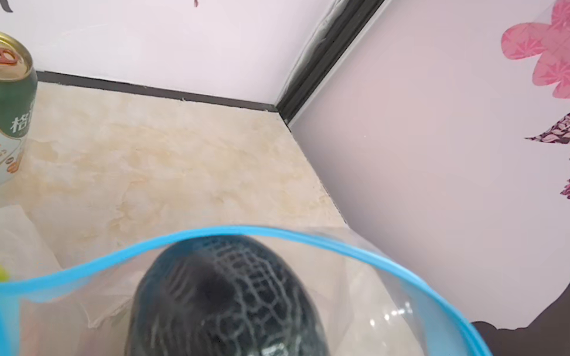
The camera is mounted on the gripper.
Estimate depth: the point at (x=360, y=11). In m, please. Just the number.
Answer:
0.684
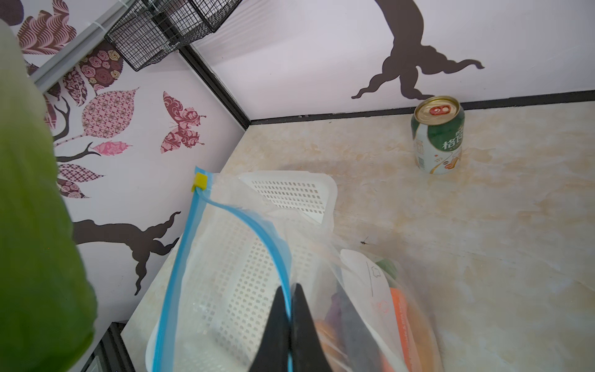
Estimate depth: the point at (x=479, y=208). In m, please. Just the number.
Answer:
0.306
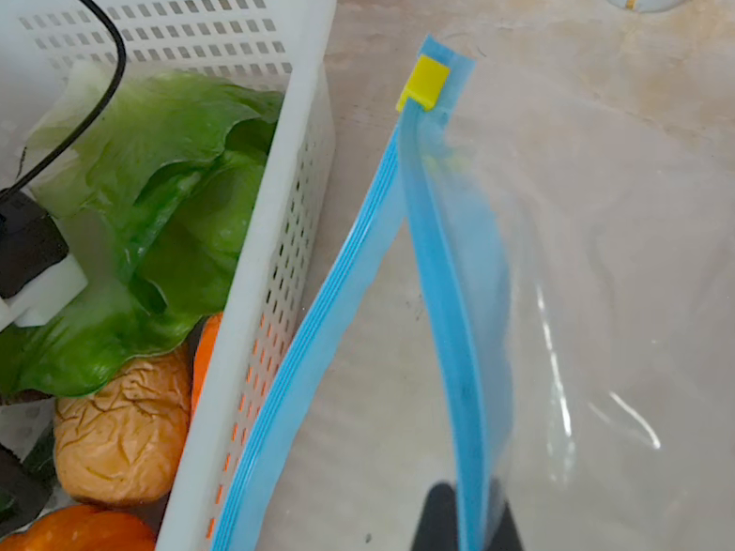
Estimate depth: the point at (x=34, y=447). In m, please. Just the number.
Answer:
0.361
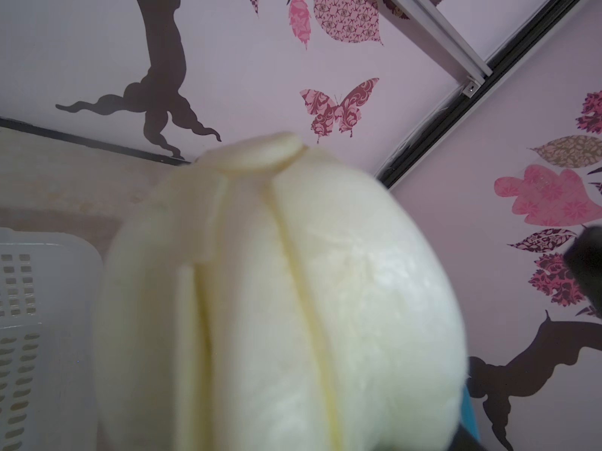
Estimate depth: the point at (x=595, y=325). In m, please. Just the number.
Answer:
0.411
